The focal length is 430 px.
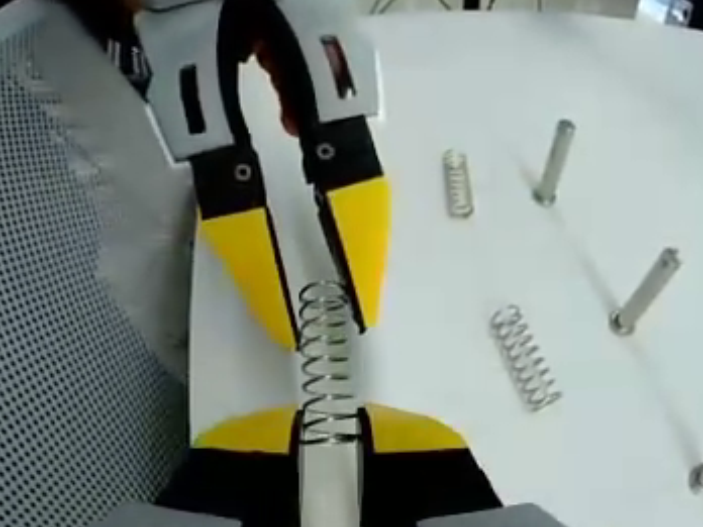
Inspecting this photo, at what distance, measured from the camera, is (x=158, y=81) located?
12.4cm

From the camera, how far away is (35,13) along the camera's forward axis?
16.1cm

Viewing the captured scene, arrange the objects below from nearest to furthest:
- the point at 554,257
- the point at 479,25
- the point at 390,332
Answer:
the point at 390,332, the point at 554,257, the point at 479,25

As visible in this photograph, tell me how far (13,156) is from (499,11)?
1.993ft

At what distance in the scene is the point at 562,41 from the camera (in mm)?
447

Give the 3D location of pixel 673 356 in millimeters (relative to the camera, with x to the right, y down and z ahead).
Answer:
(176, 55, 181)

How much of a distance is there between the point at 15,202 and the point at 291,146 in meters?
0.197

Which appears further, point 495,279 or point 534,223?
point 534,223

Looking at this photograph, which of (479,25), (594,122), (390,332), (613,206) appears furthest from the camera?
(479,25)

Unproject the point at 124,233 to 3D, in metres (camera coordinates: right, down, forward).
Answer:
(-0.127, -0.015, 0.216)

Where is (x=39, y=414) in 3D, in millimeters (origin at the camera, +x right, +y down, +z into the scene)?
(-121, 64, 130)

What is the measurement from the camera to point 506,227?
0.807 feet

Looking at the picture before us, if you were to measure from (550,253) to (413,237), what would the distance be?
0.270 feet

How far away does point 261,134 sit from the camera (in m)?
0.316

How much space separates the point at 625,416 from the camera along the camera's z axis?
0.542 feet

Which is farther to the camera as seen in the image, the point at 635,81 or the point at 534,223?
the point at 635,81

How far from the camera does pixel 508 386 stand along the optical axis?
0.183 m

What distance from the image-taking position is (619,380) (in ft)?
0.582

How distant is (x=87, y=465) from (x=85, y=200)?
0.134 metres

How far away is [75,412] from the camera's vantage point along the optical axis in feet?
0.482

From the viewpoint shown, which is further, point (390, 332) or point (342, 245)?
point (390, 332)

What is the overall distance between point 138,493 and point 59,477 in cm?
3.9

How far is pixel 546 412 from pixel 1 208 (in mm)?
260
